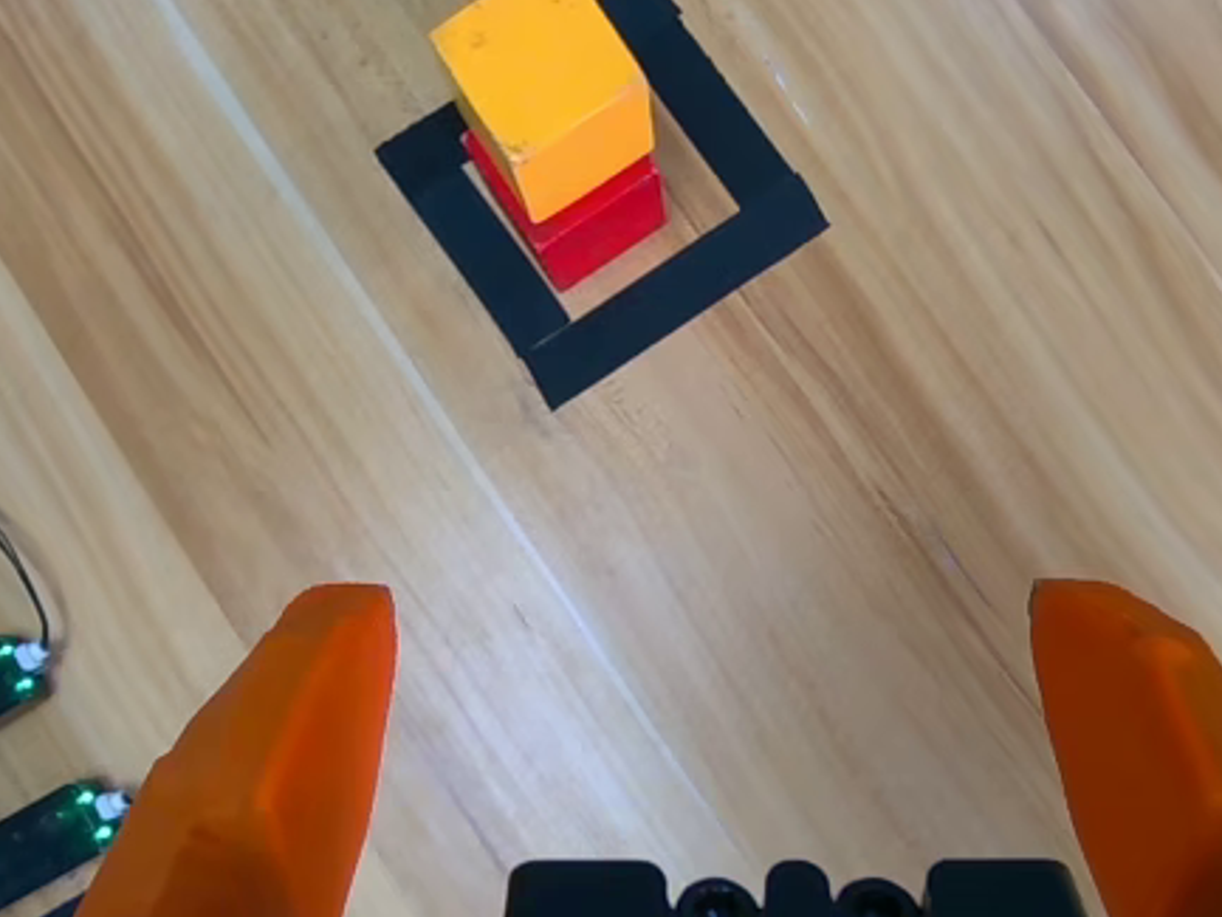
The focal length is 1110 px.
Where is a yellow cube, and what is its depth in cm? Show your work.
Location: (548, 83)
Edges: (478, 132), (620, 40)
Size in the image = √((620 - 478)² + (132 - 40)²) = 169 px
Physical size ≈ 4.0 cm
Depth = focal length · physical size / size in the image = 1110 · 4.0 / 169 = 26.3 cm
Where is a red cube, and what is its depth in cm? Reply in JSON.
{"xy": [619, 213], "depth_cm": 31.2}
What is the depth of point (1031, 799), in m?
0.326
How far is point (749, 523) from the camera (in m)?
0.334
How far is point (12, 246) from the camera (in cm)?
35.1
